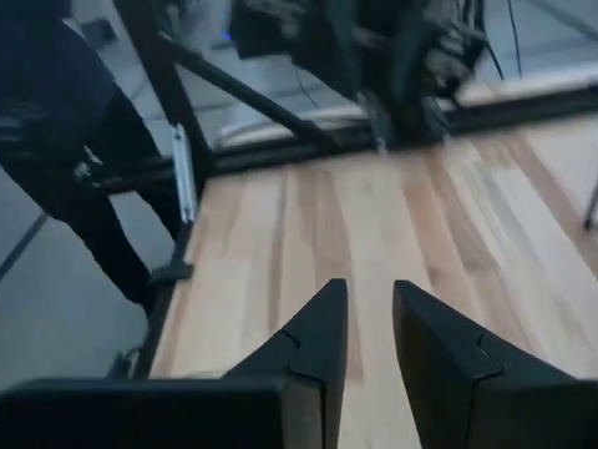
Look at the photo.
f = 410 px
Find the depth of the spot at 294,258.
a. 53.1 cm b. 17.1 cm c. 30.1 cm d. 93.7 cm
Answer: a.
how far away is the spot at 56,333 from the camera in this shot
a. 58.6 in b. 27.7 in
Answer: a.
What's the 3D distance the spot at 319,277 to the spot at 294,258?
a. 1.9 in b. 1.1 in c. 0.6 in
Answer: a.
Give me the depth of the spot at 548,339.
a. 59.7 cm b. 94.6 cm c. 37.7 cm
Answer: c.
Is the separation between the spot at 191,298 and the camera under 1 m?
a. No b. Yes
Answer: b.
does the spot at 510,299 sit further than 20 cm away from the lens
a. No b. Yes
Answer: b.
